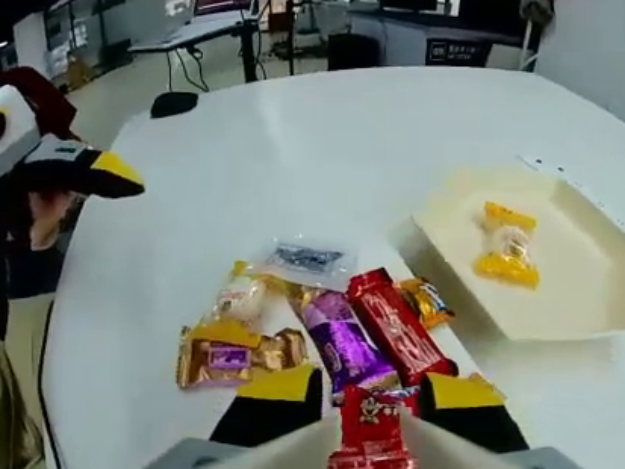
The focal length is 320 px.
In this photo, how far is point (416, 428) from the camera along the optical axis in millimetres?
80

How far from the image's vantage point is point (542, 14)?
145.7cm

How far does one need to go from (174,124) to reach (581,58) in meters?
2.590

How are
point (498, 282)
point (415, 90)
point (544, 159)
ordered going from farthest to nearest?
point (415, 90), point (544, 159), point (498, 282)

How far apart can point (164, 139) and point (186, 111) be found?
0.359 ft

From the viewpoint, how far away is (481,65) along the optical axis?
1.849m

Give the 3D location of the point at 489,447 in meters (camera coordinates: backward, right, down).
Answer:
(-0.059, 0.043, 0.056)

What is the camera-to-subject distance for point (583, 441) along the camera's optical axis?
0.110 metres

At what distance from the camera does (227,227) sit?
0.282 metres

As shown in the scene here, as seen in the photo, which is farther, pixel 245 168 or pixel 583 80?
pixel 583 80

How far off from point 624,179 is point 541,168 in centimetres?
18.5

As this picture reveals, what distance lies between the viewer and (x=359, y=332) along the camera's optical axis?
18.1 centimetres

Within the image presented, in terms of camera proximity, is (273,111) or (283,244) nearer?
(283,244)

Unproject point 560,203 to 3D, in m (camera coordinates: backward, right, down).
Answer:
(-0.253, 0.251, -0.032)

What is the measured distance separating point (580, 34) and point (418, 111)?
2.301 m

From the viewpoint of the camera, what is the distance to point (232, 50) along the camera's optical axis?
12.298ft

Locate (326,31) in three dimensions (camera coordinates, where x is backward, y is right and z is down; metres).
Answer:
(-3.803, 0.081, -2.828)

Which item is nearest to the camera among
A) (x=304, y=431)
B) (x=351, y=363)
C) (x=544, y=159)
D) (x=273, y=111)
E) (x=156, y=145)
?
(x=304, y=431)

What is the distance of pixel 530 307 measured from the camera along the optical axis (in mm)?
186

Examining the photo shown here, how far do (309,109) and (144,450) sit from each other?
472 mm

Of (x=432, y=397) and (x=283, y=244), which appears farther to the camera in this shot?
(x=283, y=244)

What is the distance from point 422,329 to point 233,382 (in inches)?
4.68

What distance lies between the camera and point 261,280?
21.2cm
